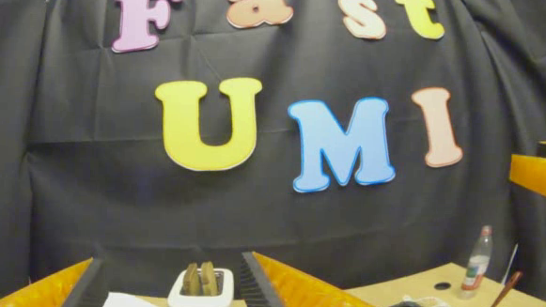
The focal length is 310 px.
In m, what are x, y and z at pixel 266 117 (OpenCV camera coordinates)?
(-0.019, -0.126, 0.943)

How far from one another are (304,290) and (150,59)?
1.049m

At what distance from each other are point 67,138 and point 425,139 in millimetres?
1248

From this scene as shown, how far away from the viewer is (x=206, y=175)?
2.965ft

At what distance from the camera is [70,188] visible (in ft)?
2.778

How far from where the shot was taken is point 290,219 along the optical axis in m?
0.898

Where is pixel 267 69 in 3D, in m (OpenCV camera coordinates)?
(-0.008, -0.311, 0.967)

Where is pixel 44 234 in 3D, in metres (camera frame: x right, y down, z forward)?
(-0.776, 0.360, 0.805)

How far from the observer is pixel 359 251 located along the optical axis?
874 mm

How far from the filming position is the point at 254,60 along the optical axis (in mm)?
972

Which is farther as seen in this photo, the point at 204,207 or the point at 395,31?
the point at 395,31

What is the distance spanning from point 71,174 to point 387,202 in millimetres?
1054

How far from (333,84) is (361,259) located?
0.632 meters

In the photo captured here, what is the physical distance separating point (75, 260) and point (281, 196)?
0.741 metres

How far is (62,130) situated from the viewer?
2.865ft

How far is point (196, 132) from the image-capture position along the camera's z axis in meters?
0.916

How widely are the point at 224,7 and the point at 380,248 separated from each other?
3.570 feet

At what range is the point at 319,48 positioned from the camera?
98.2 centimetres

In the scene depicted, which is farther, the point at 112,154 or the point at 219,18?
the point at 219,18

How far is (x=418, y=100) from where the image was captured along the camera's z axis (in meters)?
0.951
